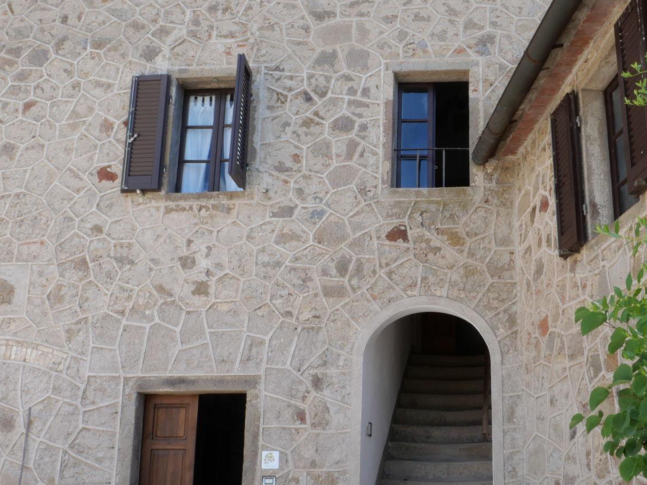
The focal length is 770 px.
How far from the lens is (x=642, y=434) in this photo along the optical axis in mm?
1894

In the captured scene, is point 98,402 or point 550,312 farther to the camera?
point 98,402

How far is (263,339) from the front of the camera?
6489 mm

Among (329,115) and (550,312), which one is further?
(329,115)

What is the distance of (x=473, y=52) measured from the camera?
6930 mm

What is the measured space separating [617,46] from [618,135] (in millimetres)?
606

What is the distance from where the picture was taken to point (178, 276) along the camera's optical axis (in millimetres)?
6764

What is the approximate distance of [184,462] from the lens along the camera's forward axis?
6.49 metres

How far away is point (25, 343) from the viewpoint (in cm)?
683

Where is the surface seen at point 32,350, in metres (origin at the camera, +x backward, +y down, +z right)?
(-6.80, 0.92, -2.46)

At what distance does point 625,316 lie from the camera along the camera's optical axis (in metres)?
1.83

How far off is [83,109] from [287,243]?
2.35 m

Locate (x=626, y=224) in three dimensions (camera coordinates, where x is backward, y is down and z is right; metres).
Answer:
(-4.14, -0.10, 1.69)

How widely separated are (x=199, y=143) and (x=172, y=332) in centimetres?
181

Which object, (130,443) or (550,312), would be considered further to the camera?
(130,443)

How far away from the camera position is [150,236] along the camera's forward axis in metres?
6.91

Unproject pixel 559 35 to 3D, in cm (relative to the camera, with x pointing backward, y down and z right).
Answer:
(-445, -121, 138)

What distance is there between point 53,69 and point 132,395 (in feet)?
10.5

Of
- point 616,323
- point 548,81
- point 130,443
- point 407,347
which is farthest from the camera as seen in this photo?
point 407,347

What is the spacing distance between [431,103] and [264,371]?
2.88 m

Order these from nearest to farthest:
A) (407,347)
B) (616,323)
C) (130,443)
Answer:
(616,323)
(130,443)
(407,347)

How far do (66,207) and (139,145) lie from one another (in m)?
0.86

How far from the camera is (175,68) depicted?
7.35 m
